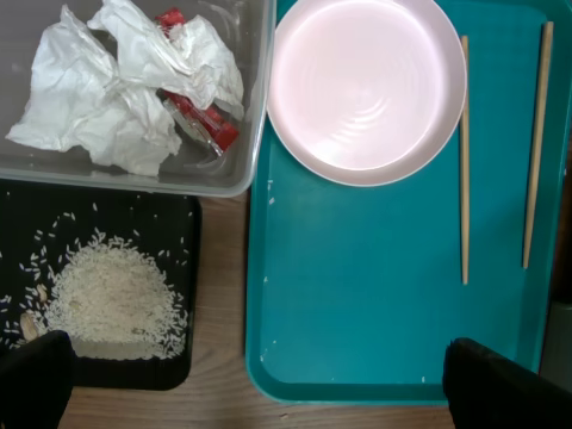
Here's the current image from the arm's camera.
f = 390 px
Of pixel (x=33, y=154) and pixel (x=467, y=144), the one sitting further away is pixel (x=467, y=144).
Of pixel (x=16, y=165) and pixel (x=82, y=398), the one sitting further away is pixel (x=82, y=398).
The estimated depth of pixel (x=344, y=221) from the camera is 15.2 inches.
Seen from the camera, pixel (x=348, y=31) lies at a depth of 14.3 inches.
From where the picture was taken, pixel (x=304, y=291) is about 15.3 inches away.
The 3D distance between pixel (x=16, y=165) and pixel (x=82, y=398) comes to 9.3 inches.
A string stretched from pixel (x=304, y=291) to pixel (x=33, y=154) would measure 11.1 inches.
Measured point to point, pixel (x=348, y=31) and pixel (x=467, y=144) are 6.3 inches apart.
